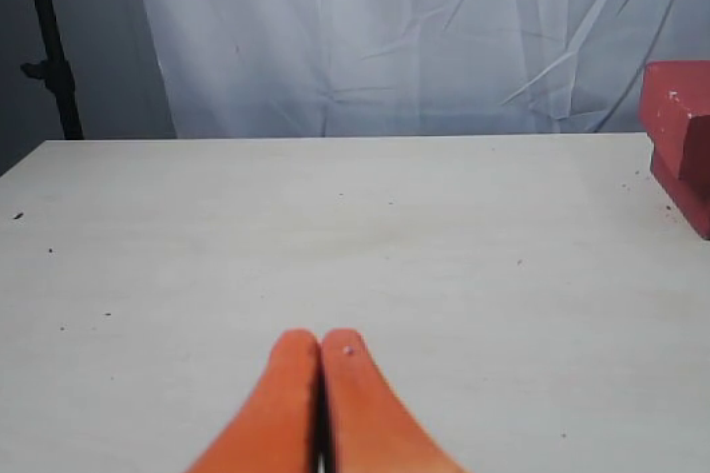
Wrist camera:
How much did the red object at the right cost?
Can't tell from the photo.
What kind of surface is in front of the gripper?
A pale, flat tabletop with small dark marks.
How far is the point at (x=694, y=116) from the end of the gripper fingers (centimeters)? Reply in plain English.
The point at (x=694, y=116) lies roughly 42.8 cm from the fingertips.
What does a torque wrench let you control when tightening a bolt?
The amount of torque applied.
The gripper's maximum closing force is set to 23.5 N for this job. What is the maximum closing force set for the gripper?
The maximum closing force is set to 23.5 N.
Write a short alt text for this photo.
Orange gripper fingers point out over a mostly empty pale tabletop, with a red object at the right edge.
